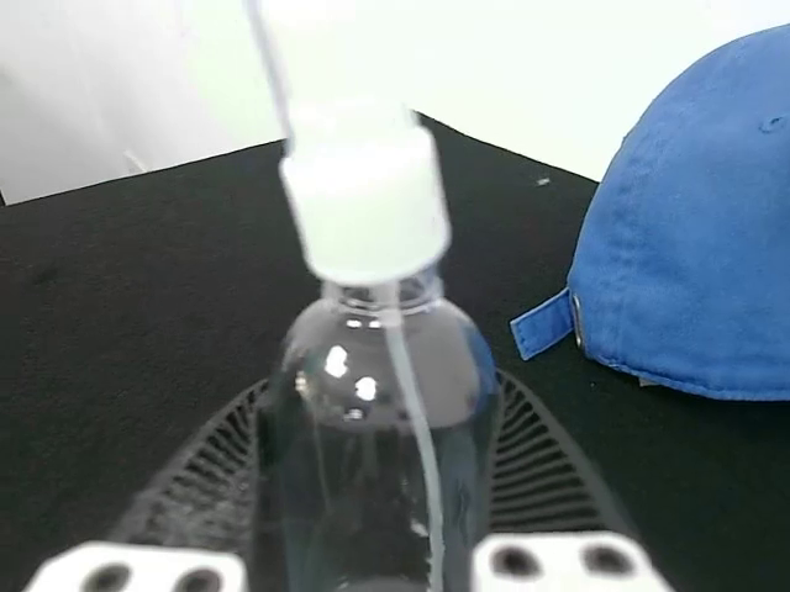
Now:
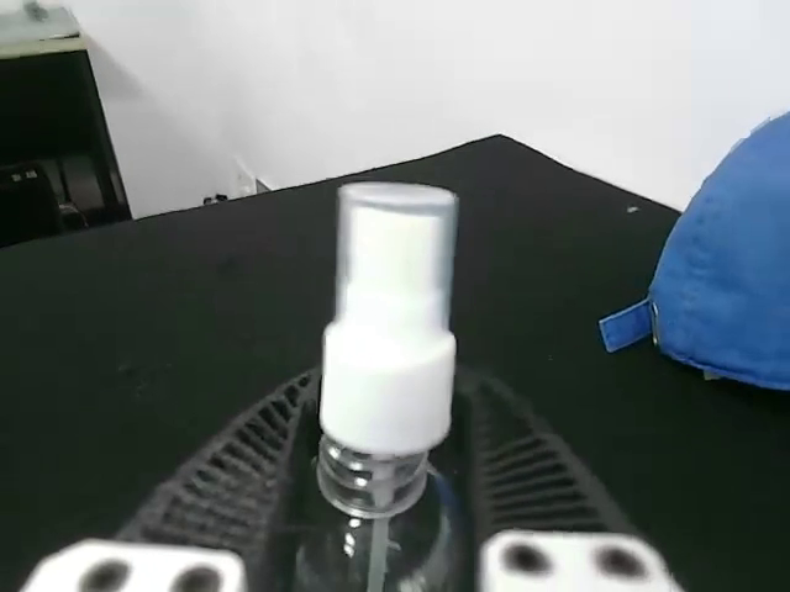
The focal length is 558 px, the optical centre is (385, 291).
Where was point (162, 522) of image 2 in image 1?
on the gripper
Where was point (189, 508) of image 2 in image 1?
on the gripper
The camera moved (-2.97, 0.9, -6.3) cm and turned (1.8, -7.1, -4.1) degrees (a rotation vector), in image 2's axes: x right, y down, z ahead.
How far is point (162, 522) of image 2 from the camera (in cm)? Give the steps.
Same point in image 1: it moves with the camera, so can't triangulate
Depth by eye: about 8.4 cm
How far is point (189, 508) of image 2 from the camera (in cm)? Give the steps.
Same point in image 1: it moves with the camera, so can't triangulate
Depth by eye: about 8.7 cm
